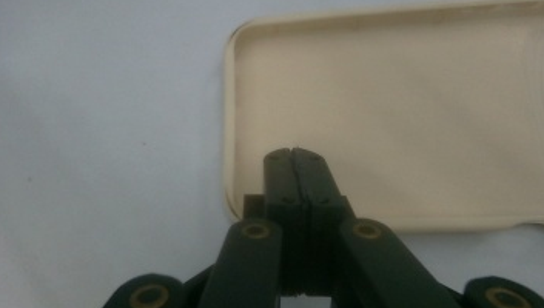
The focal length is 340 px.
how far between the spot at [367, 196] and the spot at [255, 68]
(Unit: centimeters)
~6.6 centimetres.
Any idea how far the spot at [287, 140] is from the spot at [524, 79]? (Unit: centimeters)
~9.1 centimetres.
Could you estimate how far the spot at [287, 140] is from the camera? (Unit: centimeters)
~12.7 centimetres.
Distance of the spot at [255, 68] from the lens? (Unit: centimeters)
~13.6 centimetres.
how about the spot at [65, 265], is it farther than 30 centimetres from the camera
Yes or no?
No.
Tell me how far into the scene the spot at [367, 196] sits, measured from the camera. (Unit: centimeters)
~12.0 centimetres.
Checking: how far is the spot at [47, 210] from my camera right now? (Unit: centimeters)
~12.8 centimetres.
